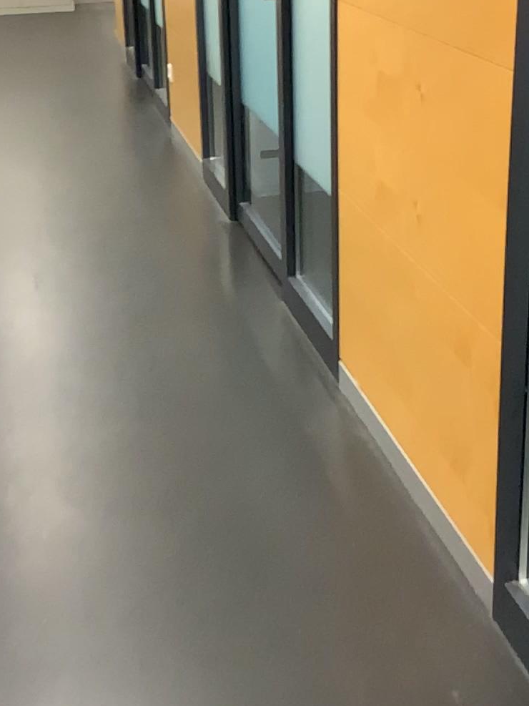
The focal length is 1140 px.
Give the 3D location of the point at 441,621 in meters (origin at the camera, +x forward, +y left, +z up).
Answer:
(2.32, -0.35, -0.52)

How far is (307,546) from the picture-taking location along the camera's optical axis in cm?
255

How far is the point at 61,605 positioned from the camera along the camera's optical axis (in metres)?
2.37

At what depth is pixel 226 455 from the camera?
115 inches

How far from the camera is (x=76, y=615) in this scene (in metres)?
2.34

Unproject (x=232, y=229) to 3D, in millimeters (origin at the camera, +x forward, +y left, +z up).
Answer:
(4456, 125, 484)

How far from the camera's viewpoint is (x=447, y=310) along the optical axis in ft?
7.58

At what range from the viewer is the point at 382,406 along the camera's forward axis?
286cm

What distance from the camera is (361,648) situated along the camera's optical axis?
224 cm

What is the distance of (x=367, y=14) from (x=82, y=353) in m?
1.50

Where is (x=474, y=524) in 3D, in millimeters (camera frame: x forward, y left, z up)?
(2316, -413, -336)

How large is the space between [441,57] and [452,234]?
1.14 ft

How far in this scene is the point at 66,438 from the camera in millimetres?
3003

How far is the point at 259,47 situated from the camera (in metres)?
4.02
